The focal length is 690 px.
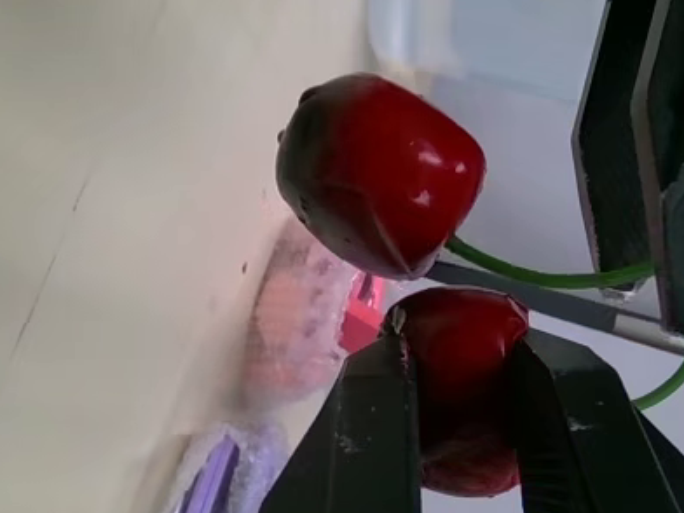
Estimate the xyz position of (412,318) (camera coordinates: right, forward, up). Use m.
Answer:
(0.009, 0.091, -0.008)

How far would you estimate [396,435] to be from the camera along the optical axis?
0.066 m

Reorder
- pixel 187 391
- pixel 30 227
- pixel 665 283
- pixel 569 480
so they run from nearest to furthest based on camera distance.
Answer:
pixel 569 480
pixel 665 283
pixel 30 227
pixel 187 391

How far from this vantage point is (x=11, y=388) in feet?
0.887

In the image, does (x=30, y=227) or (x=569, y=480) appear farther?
(x=30, y=227)

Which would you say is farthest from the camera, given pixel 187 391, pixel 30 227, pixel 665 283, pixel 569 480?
pixel 187 391

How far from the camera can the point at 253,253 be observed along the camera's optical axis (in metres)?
0.431

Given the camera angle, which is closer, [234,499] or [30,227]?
[30,227]

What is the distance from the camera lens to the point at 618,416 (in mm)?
67

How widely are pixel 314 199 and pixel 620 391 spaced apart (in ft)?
0.153

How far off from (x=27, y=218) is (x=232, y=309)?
0.589 feet

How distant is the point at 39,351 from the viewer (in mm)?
279

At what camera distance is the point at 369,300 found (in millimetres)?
418

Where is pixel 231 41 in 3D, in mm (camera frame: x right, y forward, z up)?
(-54, 347, 105)

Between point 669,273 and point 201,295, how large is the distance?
0.326 meters

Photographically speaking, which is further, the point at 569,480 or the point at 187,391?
the point at 187,391

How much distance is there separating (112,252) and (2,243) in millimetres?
59

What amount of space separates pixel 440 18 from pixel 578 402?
44.4 cm

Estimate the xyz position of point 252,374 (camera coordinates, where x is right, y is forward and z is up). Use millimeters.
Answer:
(-56, 435, -74)

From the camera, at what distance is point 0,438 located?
0.893 feet

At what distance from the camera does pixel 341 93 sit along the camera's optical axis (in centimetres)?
9.1

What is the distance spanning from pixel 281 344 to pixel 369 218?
0.335 metres

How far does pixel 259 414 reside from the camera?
448mm
